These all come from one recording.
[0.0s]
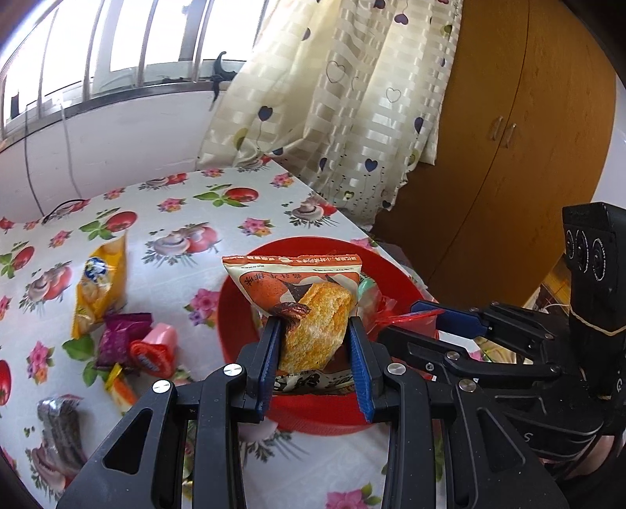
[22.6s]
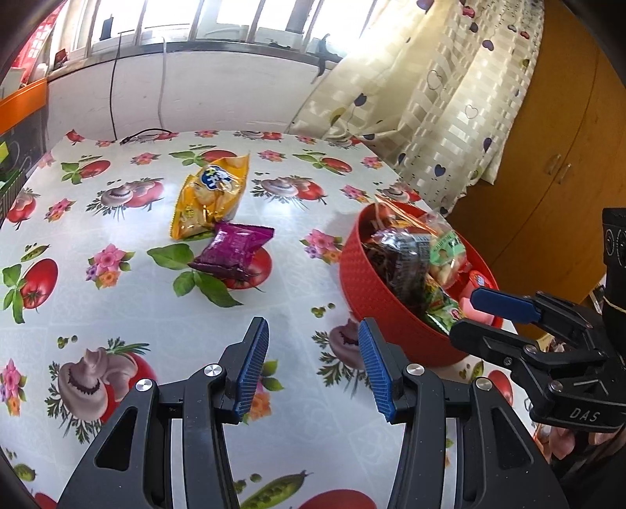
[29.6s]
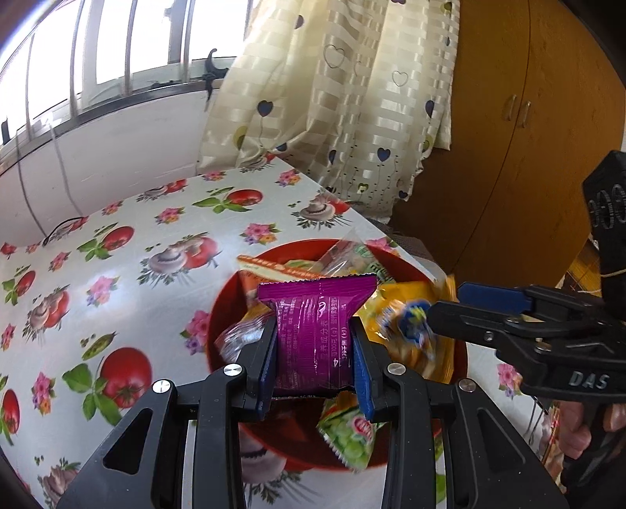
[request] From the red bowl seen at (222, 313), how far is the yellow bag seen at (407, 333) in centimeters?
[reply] 14.0
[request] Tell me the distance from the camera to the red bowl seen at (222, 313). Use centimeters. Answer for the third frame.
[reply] 18.4
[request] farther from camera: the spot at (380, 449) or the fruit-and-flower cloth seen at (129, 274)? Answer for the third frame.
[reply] fruit-and-flower cloth seen at (129, 274)
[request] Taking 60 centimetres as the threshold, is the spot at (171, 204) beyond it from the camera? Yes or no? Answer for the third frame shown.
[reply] no
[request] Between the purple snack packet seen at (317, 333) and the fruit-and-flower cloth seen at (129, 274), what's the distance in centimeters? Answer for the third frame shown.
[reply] 28.7
